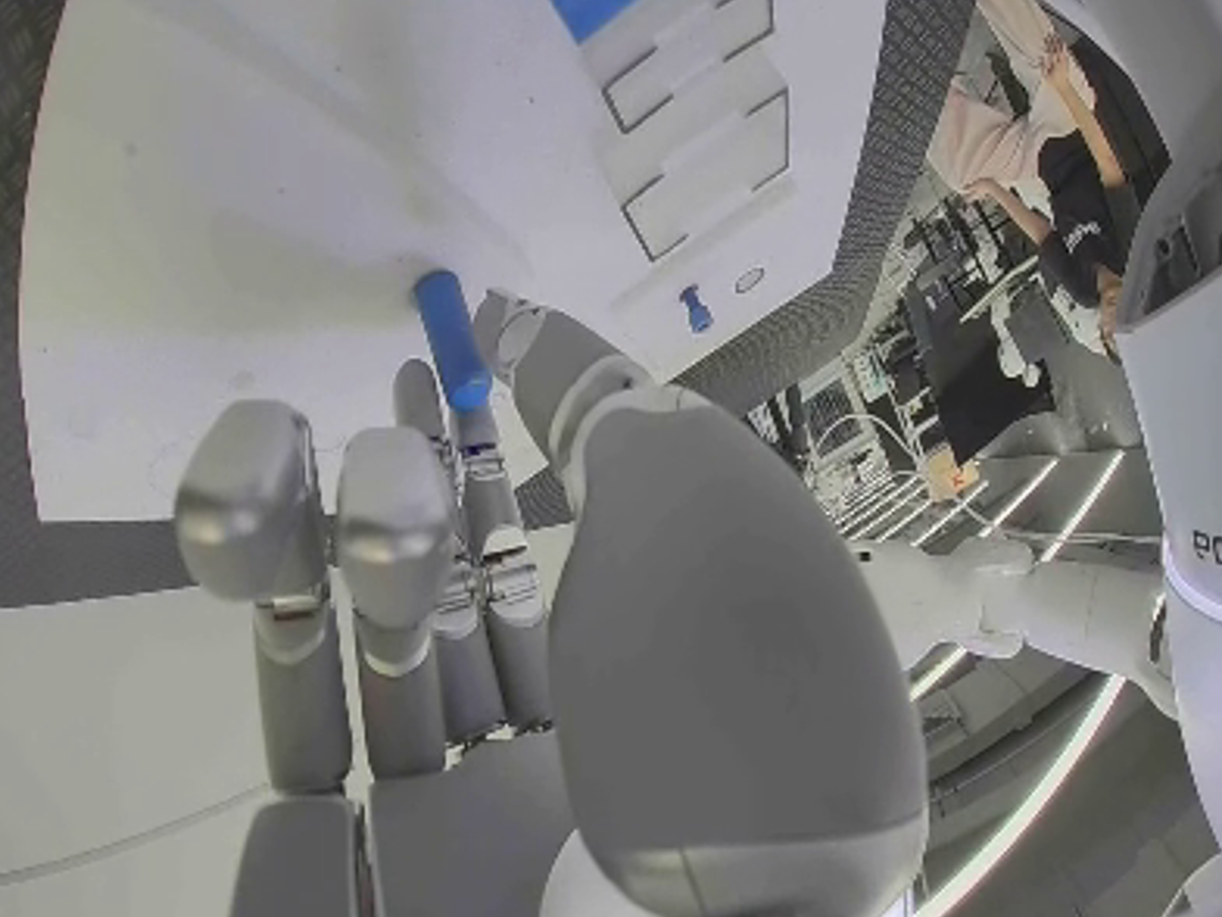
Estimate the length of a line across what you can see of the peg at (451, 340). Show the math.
True size ≈ 4.7 cm
Edge pixels: (429, 272), (475, 411)
Size in pixels = √((475 - 429)² + (411 - 272)²) = 146 px
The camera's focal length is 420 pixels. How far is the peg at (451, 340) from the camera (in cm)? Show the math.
Distance from the camera = focal length · true size / size in pixels = 420 · 4.7 / 146 = 13.5 cm
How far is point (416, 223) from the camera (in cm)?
12.2
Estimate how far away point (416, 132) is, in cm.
9.7
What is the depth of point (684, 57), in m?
0.10
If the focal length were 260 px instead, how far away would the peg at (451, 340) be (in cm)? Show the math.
Distance from the camera = focal length · true size / size in pixels = 260 · 4.7 / 146 = 8.4 cm
